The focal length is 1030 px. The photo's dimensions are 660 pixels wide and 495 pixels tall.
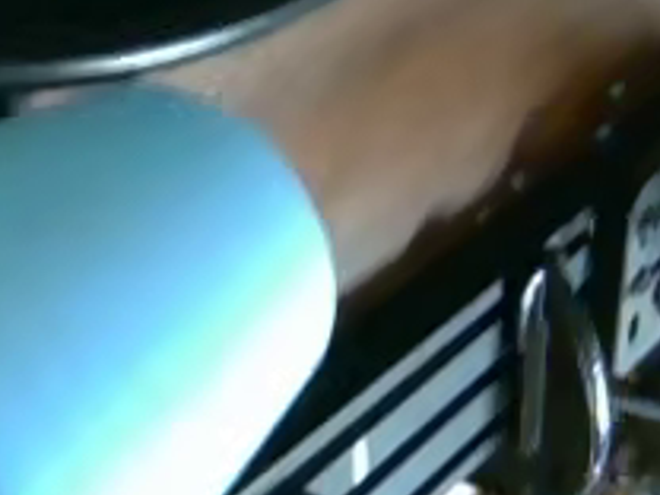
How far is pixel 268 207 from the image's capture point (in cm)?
14.3

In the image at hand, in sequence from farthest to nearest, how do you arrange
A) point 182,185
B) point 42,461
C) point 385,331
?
1. point 385,331
2. point 182,185
3. point 42,461

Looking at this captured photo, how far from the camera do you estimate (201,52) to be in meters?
0.165

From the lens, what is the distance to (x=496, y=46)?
0.284m

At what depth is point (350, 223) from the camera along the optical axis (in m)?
0.256

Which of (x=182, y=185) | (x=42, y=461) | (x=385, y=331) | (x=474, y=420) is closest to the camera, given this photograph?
(x=42, y=461)

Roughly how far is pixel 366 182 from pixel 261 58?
0.178 feet

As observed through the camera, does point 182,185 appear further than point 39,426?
Yes

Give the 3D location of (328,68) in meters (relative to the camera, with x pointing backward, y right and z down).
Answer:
(-0.232, -0.001, -0.039)

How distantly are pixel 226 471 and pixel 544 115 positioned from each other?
20.8 centimetres

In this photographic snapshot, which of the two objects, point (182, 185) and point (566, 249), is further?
point (566, 249)

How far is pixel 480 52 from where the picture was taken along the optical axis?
0.918 feet

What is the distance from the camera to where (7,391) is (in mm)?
100

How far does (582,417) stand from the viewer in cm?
30.4

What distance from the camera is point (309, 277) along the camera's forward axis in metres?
0.148

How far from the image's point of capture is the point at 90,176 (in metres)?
0.127

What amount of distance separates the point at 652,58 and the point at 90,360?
295 millimetres

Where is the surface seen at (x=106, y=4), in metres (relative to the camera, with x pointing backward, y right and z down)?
(-0.165, -0.036, -0.039)

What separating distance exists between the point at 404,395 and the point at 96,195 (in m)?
0.152

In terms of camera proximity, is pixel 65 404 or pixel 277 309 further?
pixel 277 309

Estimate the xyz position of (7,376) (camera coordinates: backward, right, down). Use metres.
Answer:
(-0.101, -0.033, 0.013)

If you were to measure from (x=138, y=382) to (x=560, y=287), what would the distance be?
195 millimetres
